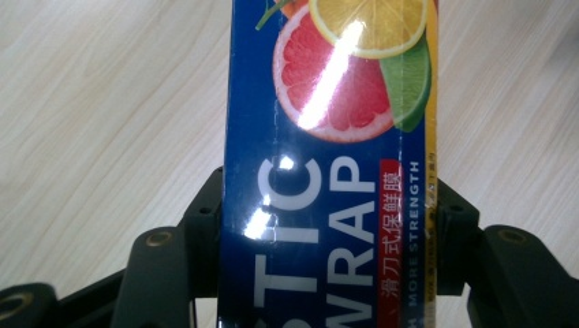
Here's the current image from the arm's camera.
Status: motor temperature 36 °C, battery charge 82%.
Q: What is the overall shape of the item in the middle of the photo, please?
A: Rectangular
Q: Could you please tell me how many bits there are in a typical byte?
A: Eight bits
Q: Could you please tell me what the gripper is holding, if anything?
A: A blue box of plastic wrap
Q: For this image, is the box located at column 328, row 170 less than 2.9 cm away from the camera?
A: no
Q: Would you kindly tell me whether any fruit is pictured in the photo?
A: Yes, citrus fruit
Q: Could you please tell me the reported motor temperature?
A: The motor temperature is 36 °C.
